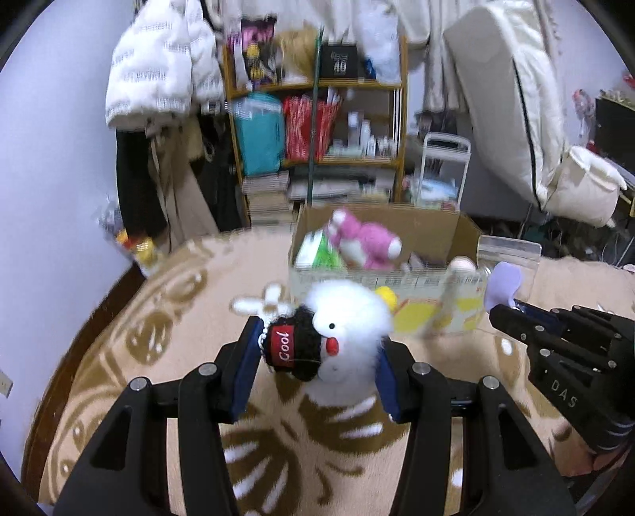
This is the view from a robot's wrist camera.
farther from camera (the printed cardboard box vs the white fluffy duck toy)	the printed cardboard box
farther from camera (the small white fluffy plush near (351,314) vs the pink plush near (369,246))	the pink plush
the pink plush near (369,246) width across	5.2 cm
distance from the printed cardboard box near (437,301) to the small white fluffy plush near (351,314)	18.4 cm
